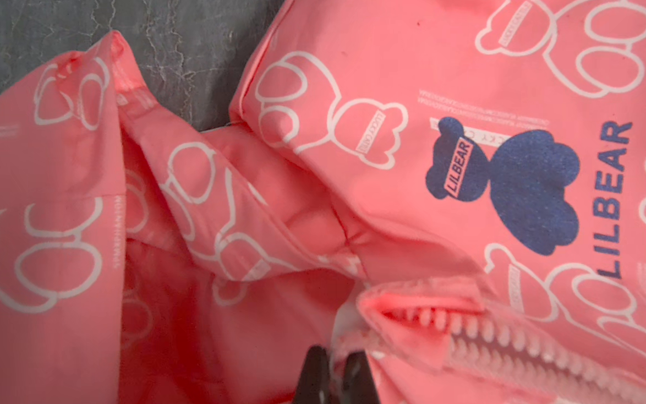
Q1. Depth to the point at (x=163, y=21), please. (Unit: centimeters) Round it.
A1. 18

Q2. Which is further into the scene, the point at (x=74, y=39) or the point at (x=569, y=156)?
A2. point at (x=74, y=39)

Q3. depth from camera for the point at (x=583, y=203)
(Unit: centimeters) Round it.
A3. 16

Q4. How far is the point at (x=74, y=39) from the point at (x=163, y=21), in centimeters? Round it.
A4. 5

